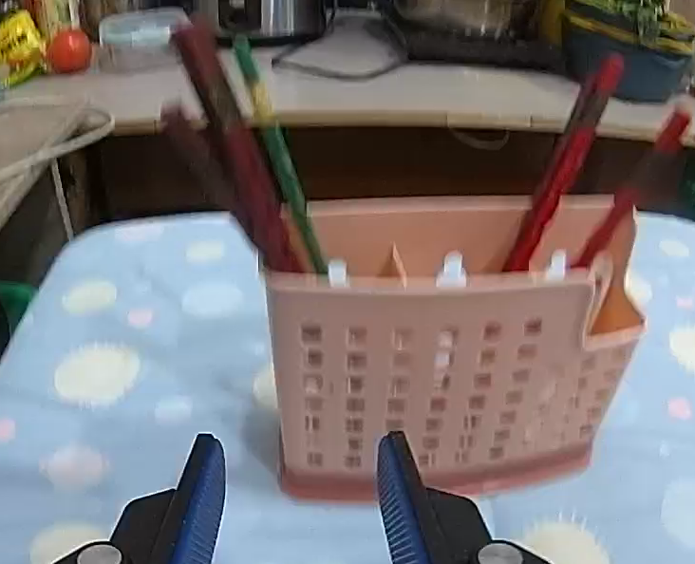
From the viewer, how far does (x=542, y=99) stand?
79.0 centimetres

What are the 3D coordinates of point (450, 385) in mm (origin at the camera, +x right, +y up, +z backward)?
(47, -46, -257)

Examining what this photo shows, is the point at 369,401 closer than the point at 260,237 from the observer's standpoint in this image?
No

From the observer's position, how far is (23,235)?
696mm

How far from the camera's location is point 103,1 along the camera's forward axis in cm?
96.0

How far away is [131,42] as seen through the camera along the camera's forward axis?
79.5cm

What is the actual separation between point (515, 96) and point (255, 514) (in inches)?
27.26

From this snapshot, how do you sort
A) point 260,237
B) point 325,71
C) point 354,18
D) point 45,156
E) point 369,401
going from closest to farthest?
point 260,237
point 369,401
point 45,156
point 325,71
point 354,18

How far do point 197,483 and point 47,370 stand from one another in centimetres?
33.3

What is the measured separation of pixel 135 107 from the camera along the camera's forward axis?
0.704 meters

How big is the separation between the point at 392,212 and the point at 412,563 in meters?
0.206

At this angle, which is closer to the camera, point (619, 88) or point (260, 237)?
point (260, 237)

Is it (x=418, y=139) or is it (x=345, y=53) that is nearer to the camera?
(x=418, y=139)

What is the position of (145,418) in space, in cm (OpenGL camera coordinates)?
(-12.6, -8.6, -34.6)

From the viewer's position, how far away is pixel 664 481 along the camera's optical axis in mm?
306

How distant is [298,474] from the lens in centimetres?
29.8

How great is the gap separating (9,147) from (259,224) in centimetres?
47.9

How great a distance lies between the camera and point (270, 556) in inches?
10.80

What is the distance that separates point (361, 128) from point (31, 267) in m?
0.500

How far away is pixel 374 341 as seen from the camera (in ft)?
0.786

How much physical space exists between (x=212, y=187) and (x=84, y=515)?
211 mm

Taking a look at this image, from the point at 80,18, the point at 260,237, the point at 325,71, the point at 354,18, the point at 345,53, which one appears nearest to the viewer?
the point at 260,237

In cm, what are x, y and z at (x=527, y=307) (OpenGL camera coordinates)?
(7.4, -1.0, -23.4)
